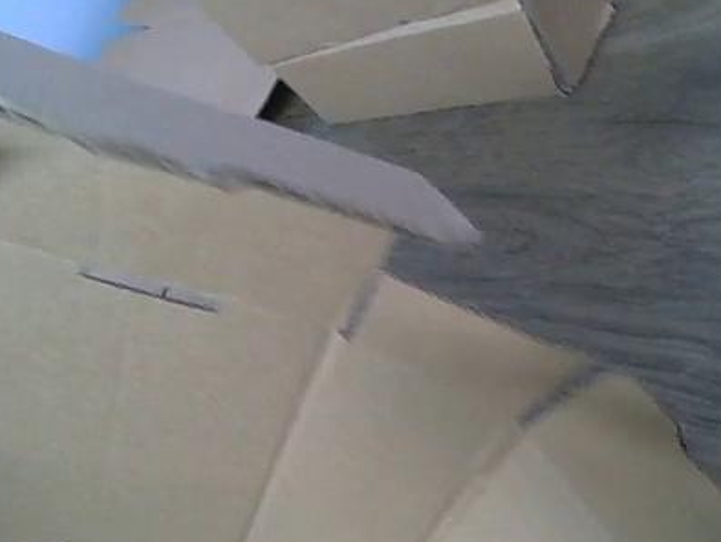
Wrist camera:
Out of the point at [282, 96] and the point at [626, 86], which is closer in? Answer: the point at [626, 86]
From where this photo was taken, how far away is the point at [615, 156]? Answer: 0.342m
Which of the two, the point at [17, 292] or the point at [383, 154], is further from the camera? Answer: the point at [383, 154]
From the point at [383, 154], how far is the point at [17, 292]? Answer: 0.311m
whats closer to the camera the point at [247, 414] or the point at [617, 211] Answer: the point at [247, 414]
how far apart the point at [617, 211] and the point at [247, 414] Answer: 0.215m
